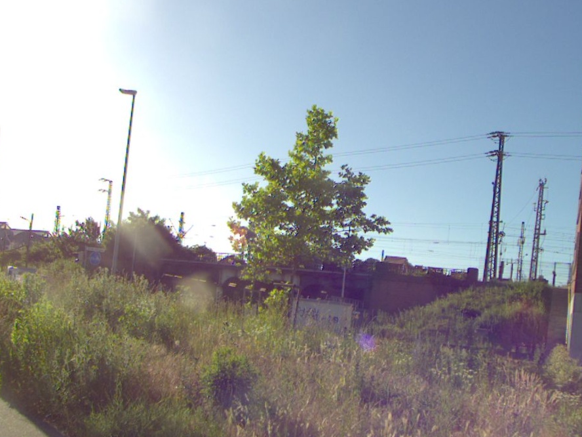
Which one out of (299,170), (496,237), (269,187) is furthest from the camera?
(496,237)

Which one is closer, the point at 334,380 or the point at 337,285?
the point at 334,380

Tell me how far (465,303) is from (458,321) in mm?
3230

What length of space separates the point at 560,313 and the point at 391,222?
30760mm

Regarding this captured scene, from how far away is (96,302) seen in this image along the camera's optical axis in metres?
12.0

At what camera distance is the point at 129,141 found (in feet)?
83.1

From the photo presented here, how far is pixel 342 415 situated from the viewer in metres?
5.62

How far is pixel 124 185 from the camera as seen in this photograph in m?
25.1

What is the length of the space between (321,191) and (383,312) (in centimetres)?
3446

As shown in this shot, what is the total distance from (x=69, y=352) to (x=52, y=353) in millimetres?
339

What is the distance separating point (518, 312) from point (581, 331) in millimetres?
10465

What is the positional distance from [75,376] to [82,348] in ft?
1.02

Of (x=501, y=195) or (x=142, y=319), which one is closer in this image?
(x=142, y=319)

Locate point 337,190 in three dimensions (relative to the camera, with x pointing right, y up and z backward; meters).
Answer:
(1.21, 0.67, -17.00)

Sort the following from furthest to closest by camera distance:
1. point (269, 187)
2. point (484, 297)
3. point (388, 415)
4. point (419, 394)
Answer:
1. point (484, 297)
2. point (269, 187)
3. point (419, 394)
4. point (388, 415)

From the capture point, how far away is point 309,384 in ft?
23.6

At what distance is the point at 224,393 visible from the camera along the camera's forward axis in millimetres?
5980

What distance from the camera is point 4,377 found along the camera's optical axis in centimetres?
670

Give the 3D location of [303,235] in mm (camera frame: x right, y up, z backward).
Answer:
(318, -436, -16466)

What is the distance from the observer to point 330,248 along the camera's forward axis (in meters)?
16.7

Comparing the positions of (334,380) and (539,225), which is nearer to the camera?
(334,380)

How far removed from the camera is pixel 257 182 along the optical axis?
60.7 feet

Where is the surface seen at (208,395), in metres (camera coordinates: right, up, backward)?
(-0.77, -1.59, -5.91)
